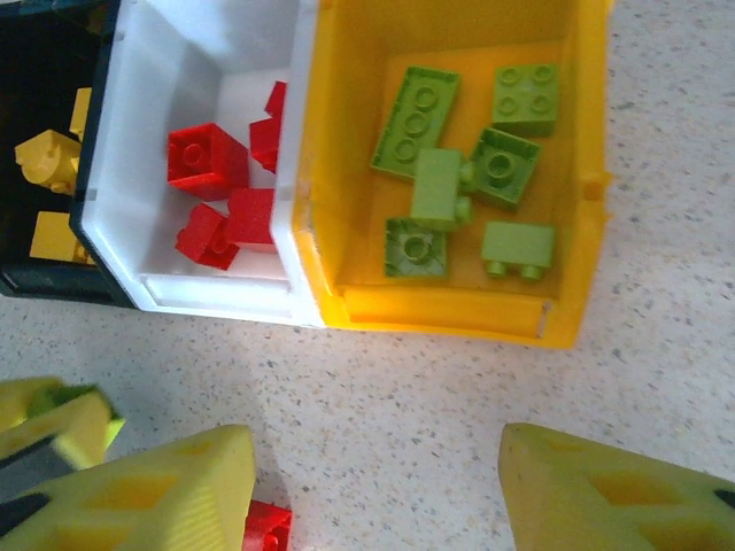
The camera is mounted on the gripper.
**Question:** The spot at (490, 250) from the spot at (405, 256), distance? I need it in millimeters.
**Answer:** 44 millimeters

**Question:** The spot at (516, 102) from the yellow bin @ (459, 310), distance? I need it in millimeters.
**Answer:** 110 millimeters

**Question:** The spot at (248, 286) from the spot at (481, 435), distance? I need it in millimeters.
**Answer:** 143 millimeters

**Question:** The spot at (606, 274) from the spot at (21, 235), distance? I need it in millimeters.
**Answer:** 368 millimeters

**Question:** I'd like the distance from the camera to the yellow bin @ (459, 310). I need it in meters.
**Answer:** 0.203 meters

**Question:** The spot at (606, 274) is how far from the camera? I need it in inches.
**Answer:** 8.8 inches

